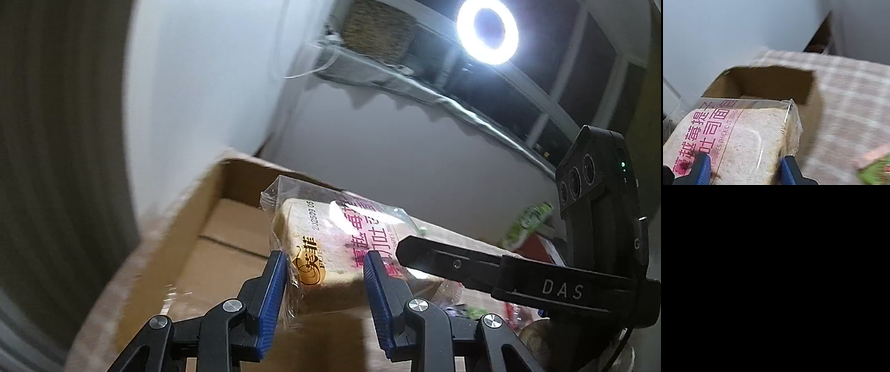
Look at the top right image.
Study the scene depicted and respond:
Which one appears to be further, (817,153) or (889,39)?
(889,39)

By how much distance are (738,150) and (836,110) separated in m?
0.195

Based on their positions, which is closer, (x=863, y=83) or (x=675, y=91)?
(x=863, y=83)

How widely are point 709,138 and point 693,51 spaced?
260 millimetres

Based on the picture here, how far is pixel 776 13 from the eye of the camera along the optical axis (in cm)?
51.1

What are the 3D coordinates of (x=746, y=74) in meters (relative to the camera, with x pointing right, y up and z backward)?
(-0.047, 0.029, -0.329)

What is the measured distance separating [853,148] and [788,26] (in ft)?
1.325

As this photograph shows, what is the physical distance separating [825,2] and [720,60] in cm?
49.2

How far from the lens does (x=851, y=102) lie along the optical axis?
11.33 inches

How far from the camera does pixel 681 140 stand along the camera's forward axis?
0.141 metres

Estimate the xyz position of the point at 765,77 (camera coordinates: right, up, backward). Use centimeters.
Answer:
(-1.6, 2.3, -31.2)

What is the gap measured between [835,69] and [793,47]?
271mm

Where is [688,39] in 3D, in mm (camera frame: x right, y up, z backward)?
(-149, 94, -339)

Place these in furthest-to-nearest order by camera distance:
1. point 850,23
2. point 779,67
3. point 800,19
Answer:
1. point 850,23
2. point 800,19
3. point 779,67

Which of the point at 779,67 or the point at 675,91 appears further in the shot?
the point at 675,91

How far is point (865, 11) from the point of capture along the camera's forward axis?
66.7 cm

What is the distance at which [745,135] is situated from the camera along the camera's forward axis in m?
0.131

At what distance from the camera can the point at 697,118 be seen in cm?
14.9

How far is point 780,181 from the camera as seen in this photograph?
0.120 metres

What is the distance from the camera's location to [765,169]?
0.114 metres

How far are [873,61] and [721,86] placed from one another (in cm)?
68.6

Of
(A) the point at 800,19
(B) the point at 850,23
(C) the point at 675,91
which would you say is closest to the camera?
(C) the point at 675,91

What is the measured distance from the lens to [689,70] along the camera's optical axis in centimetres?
35.1
